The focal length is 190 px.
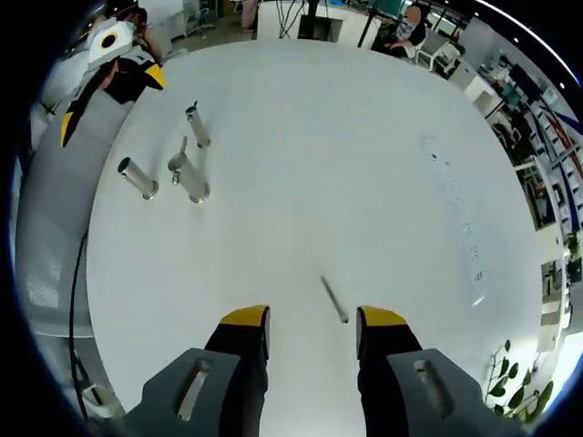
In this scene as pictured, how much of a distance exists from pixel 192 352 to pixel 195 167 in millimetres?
208

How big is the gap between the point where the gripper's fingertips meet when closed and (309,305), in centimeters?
4.7

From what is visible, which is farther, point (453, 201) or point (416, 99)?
point (416, 99)

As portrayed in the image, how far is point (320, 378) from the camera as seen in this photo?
0.479ft

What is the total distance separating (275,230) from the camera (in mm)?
190

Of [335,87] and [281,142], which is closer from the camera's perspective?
[281,142]

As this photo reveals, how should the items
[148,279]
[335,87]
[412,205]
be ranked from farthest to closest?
[335,87], [412,205], [148,279]

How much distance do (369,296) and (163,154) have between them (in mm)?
308

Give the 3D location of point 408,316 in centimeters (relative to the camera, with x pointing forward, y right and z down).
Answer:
(17.6, 11.8, 10.3)

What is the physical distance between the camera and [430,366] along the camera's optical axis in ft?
0.147

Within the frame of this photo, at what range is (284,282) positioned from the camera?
17.5cm

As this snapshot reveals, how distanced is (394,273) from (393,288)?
1.6 cm

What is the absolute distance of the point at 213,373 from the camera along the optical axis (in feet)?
0.152

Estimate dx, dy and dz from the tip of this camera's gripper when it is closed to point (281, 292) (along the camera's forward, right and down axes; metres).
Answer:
(0.046, -0.024, 0.002)

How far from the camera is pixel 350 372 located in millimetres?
150

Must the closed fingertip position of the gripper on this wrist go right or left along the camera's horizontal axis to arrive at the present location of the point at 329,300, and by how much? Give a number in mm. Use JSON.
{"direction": "right", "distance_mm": 21}

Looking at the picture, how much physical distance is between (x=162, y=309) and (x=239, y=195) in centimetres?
14.9

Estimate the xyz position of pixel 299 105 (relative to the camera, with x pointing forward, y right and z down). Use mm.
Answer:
(256, -5, -180)

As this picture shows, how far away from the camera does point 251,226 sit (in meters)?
0.188

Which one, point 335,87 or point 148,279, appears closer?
point 148,279

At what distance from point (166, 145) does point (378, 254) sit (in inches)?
12.14

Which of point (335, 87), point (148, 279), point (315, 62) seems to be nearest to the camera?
point (148, 279)

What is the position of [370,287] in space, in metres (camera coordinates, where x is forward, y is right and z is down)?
(0.183, 0.069, 0.065)

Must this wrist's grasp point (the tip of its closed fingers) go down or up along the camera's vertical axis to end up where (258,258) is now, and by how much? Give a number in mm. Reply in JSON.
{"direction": "up", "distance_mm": 29}

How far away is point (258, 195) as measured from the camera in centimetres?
20.0

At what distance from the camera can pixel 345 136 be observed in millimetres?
244

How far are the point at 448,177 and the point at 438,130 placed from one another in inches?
5.14
